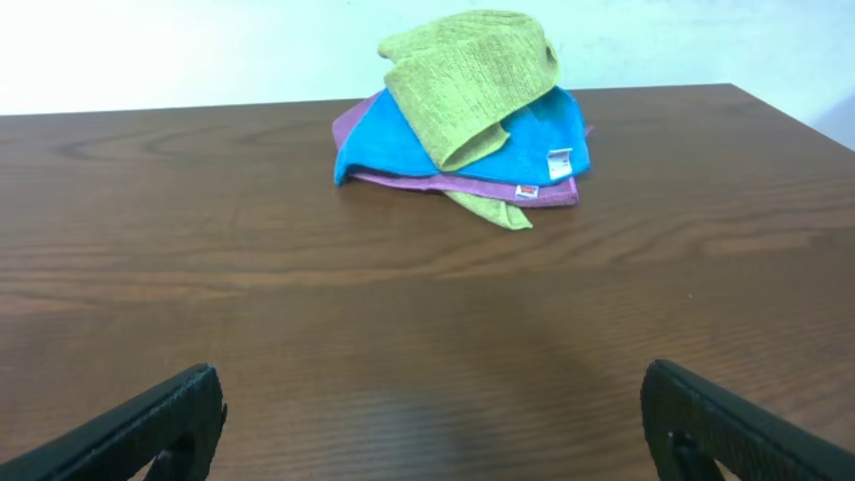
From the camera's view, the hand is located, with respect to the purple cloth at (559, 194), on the left.
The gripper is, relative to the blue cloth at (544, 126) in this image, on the left.
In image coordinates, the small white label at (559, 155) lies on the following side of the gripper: right.
